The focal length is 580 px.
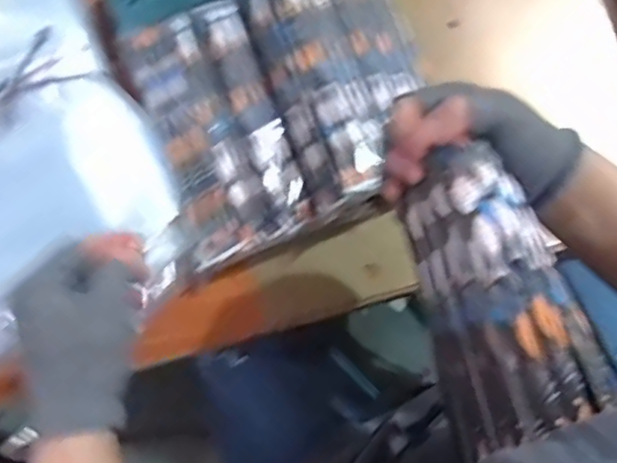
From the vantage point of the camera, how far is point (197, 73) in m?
0.544

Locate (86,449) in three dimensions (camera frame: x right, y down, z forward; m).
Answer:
(-0.122, 0.121, 0.326)

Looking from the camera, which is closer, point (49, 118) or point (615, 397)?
point (615, 397)

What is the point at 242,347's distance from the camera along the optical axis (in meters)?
0.522

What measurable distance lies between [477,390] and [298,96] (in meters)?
0.297

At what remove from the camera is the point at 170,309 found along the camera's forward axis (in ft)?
1.657

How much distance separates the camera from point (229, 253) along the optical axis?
49.9 cm

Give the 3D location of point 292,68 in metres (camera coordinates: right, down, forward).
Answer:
(-0.013, -0.144, 0.519)

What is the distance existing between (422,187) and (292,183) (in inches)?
7.16

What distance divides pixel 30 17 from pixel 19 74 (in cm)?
11.2

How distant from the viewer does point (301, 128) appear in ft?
1.670

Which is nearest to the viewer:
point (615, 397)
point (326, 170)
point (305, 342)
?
point (615, 397)

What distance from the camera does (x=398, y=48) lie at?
543 millimetres

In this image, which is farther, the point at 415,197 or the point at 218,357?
the point at 218,357

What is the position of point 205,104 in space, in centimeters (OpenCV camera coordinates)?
(-9.3, -11.5, 53.6)

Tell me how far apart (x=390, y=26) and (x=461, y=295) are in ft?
1.040

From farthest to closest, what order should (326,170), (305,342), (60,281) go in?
(305,342)
(326,170)
(60,281)

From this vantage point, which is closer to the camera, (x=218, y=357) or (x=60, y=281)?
(x=60, y=281)

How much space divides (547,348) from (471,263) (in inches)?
2.42

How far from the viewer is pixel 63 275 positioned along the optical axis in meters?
0.359

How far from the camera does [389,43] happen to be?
1.770ft

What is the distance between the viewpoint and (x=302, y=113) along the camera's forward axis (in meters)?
0.508

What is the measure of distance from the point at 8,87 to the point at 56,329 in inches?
10.38
